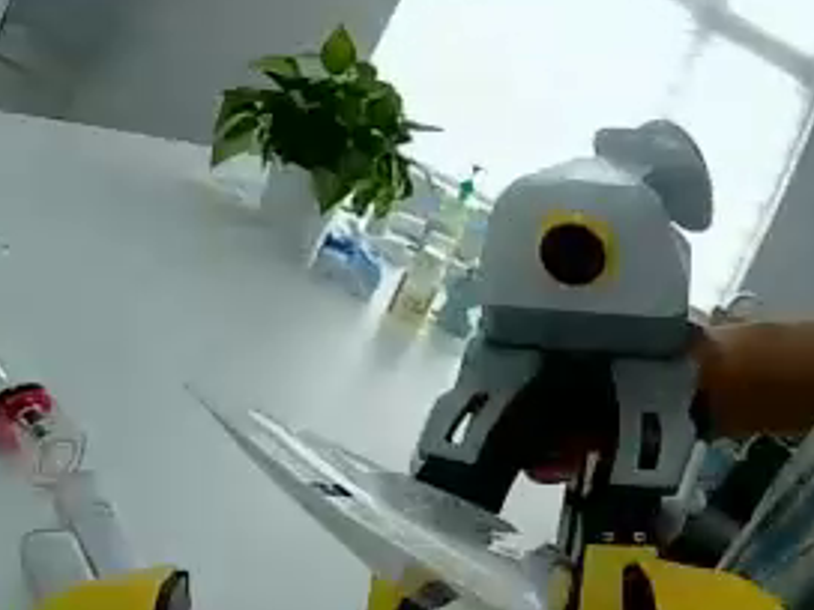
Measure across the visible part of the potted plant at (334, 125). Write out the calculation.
Actual size ≈ 28.4 cm
Endpoints: (267, 183), (387, 81)
Size in pixels = √((387 - 267)² + (183 - 81)²) = 157 px
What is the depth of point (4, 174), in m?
0.725
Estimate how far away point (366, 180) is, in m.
1.089
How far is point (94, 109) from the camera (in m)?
2.874
